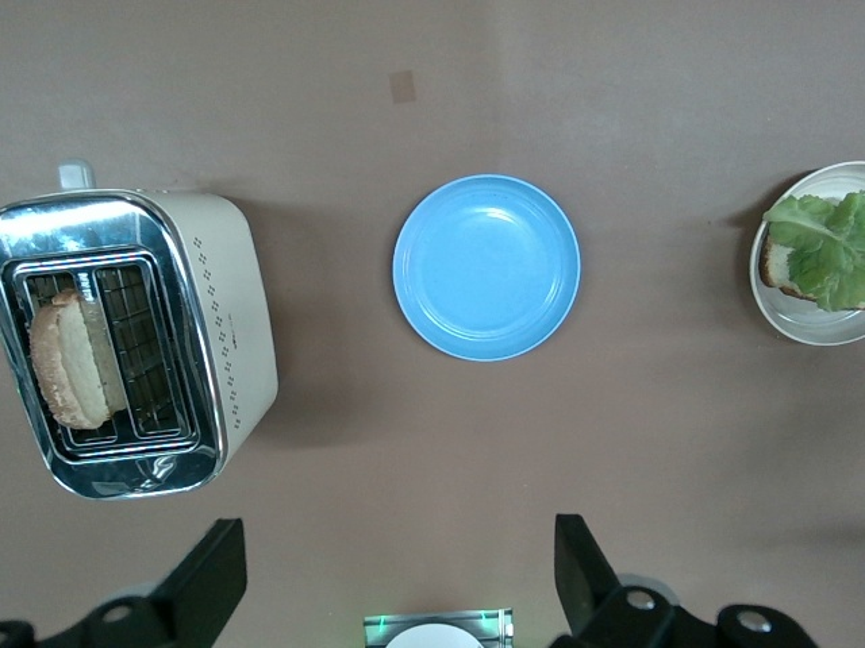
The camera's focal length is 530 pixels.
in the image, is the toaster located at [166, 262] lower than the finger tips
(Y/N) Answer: N.
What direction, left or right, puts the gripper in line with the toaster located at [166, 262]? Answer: Aligning the TCP with the toaster requires a shift to the left.
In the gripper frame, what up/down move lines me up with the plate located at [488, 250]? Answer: The gripper's vertical error to the plate located at [488, 250], expressed in its own frame, is 112 millimeters up.
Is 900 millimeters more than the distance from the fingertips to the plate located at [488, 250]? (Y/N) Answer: Y.
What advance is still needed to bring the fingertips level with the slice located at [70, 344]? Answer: Ignoring sideways offset, the slice located at [70, 344] is ahead of the fingertips along the approach axis by 212 millimeters.
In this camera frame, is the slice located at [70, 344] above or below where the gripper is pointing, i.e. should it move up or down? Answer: To aim directly at the slice located at [70, 344], the end effector must shift, in its own camera frame, up.
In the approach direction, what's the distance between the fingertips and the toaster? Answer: Counting only the direction the gripper points, the toaster is ahead of the jaw tips by 232 millimeters.
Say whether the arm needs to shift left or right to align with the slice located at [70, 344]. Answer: Aligning the TCP with the slice located at [70, 344] requires a shift to the left.
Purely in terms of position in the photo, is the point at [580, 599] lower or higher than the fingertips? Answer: The point at [580, 599] is lower in the photo.
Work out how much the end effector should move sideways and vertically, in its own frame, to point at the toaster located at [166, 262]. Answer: The alignment correction needed for the toaster located at [166, 262] in the tool frame is 191 millimeters left and 92 millimeters up.
